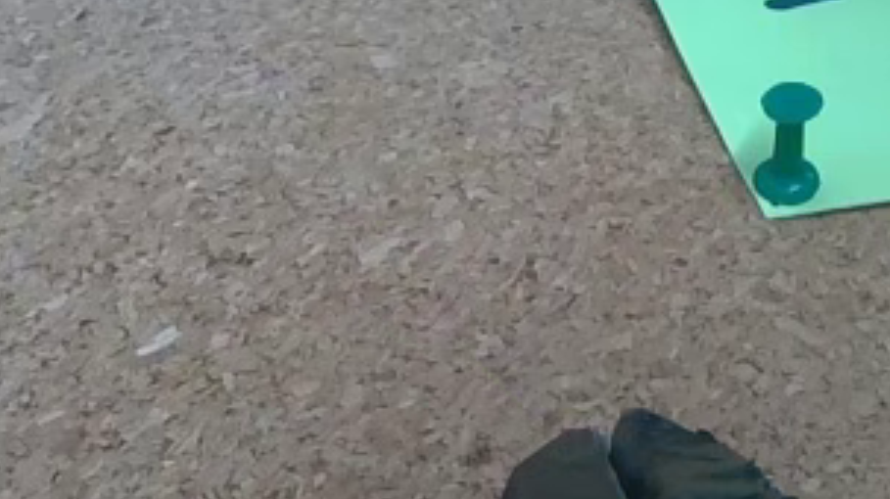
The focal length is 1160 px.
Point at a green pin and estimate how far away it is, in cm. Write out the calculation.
Location: (788, 177)
Edges: (784, 204), (789, 83)
Size in the image = √((789 - 784)² + (204 - 83)²) = 121 px
Physical size ≈ 1.4 cm
Distance = focal length · physical size / size in the image = 1160 · 1.4 / 121 = 13.4 cm
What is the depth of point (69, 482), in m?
0.106
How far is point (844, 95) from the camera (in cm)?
15.0
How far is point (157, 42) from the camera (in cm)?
15.3
